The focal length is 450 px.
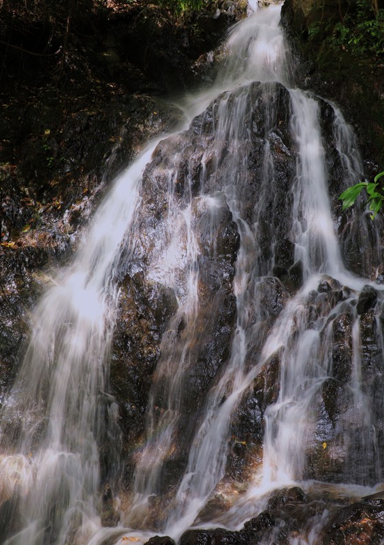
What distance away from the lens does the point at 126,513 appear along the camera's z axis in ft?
14.8

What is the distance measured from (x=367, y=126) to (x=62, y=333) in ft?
17.7

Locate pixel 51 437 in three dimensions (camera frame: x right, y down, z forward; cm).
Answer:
(-157, 184, 506)

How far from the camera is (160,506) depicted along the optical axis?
4.40 meters

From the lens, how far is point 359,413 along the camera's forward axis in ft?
14.0

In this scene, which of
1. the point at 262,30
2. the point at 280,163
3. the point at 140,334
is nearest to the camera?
the point at 140,334

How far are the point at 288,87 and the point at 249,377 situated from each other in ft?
18.7

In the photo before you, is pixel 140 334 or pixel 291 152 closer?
pixel 140 334

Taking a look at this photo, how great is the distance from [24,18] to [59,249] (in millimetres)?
4847

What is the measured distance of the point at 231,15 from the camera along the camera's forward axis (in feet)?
33.3

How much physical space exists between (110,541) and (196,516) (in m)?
0.86

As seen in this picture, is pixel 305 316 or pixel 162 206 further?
pixel 162 206

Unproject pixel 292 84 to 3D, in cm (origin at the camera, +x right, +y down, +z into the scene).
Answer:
(183, -343, 836)

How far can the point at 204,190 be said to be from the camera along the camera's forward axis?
644 centimetres

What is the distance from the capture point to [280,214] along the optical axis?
20.2 feet

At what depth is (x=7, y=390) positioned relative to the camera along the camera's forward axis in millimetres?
5388

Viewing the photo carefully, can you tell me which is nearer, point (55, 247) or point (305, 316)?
point (305, 316)

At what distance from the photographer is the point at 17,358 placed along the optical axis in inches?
220

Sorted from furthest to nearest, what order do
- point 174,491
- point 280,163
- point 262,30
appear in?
1. point 262,30
2. point 280,163
3. point 174,491

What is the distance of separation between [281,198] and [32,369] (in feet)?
12.8

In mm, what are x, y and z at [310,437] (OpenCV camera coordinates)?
(1131, 1573, 4264)

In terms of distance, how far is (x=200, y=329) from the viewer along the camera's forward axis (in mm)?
5314

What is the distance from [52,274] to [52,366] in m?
1.41
